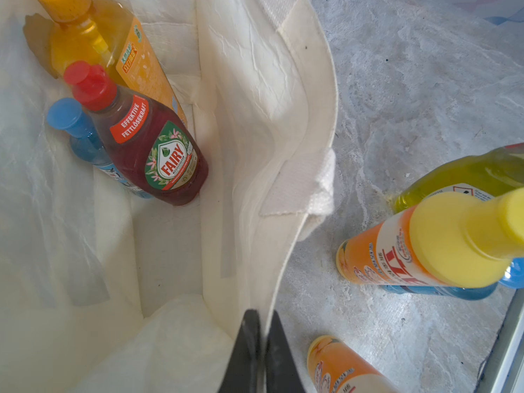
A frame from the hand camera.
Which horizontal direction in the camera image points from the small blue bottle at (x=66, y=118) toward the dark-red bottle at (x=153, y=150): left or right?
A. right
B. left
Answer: A
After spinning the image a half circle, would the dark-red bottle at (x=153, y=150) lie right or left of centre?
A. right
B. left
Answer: A
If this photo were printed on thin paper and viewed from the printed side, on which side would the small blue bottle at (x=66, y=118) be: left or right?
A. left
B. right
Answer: A
